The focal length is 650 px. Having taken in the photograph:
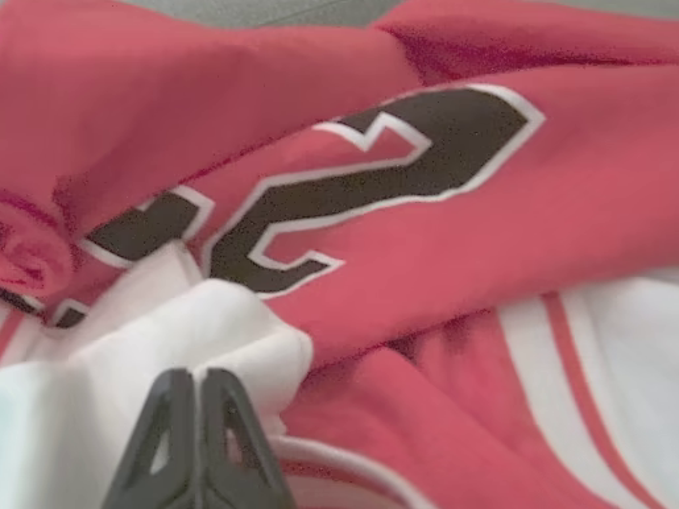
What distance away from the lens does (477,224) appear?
5.93 inches

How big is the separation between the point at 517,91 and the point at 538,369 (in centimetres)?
6.5

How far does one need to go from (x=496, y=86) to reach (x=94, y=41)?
90 millimetres

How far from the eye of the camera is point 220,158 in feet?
0.511

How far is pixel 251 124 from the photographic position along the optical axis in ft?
0.514

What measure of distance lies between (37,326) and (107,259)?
0.076ft

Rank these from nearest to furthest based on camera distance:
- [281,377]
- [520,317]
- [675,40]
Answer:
1. [281,377]
2. [520,317]
3. [675,40]

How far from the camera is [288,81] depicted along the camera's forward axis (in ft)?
0.531

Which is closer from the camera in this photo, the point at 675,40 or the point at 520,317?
the point at 520,317

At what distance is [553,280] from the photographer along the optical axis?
14.1cm

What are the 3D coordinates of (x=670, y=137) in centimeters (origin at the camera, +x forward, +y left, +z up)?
(16.0, -7.0, 2.4)

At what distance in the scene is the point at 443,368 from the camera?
0.133 m

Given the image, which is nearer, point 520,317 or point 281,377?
point 281,377

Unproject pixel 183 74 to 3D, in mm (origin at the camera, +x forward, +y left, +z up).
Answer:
(140, 33, 39)

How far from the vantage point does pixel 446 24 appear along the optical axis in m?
0.216

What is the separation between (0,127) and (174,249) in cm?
4.7

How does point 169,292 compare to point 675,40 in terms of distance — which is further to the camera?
point 675,40

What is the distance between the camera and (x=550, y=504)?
0.354 ft

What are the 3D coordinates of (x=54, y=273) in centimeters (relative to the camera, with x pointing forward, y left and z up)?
(13.7, 6.4, -0.4)

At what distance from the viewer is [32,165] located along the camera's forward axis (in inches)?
5.01

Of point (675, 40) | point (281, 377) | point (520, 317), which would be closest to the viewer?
point (281, 377)

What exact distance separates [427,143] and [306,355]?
2.52 inches

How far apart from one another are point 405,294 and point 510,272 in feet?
0.069
